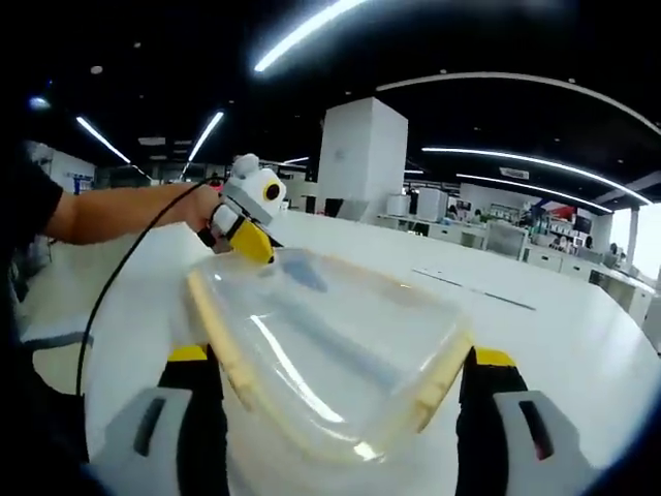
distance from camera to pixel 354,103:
2.89 metres.
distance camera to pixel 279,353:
0.16 metres.
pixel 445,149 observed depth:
4.24 metres.
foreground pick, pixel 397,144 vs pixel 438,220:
Pixel 438,220.
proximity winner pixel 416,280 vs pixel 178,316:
Pixel 178,316.
